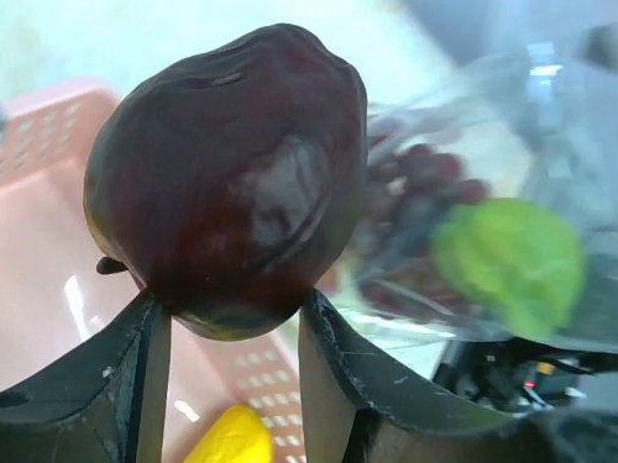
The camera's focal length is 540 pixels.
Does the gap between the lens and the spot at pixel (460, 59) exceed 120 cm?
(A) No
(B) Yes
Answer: A
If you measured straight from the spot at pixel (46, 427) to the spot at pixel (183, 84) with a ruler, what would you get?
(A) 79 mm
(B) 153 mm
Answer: A
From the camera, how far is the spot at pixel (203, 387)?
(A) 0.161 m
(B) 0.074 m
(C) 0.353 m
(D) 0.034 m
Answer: C
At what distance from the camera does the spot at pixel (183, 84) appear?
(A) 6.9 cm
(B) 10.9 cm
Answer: B
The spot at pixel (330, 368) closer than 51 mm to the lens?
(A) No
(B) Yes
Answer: A
